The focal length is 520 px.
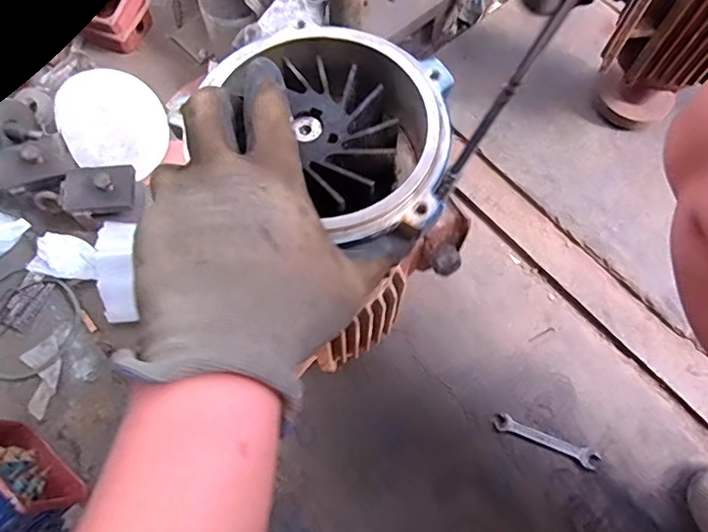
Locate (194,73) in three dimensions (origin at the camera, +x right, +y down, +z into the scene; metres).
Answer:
(-0.277, -0.334, 0.898)

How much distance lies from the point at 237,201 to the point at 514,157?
2.128 feet

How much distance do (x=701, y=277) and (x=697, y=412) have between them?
381 mm

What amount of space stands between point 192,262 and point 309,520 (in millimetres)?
496

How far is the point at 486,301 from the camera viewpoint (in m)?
0.736

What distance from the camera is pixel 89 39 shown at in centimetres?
89.8

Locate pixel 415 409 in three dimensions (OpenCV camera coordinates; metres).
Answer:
(0.080, 0.188, 0.677)

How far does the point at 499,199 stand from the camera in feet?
2.582

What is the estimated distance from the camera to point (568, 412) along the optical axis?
2.226 feet

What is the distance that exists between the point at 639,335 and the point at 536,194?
9.72 inches

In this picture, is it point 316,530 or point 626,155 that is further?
point 626,155

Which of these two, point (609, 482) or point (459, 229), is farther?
point (609, 482)

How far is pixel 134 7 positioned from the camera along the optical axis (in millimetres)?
870

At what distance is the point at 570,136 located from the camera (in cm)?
82.9

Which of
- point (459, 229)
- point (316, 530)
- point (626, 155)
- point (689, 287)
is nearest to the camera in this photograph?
point (689, 287)

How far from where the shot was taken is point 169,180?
28.0 cm

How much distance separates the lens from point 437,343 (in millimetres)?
710

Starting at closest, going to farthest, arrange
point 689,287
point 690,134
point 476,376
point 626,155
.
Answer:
point 690,134 → point 689,287 → point 476,376 → point 626,155

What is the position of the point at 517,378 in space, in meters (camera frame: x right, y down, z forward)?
(0.221, 0.151, 0.695)

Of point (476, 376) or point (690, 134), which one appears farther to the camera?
point (476, 376)

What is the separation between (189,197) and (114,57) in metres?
0.779

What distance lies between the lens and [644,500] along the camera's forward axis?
0.641 meters

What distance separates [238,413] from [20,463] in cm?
36.1
